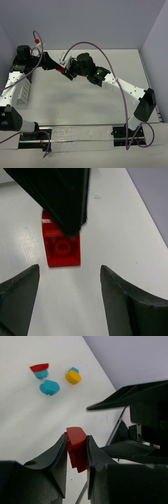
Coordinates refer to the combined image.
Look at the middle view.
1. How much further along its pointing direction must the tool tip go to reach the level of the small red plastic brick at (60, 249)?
0.6 inches.
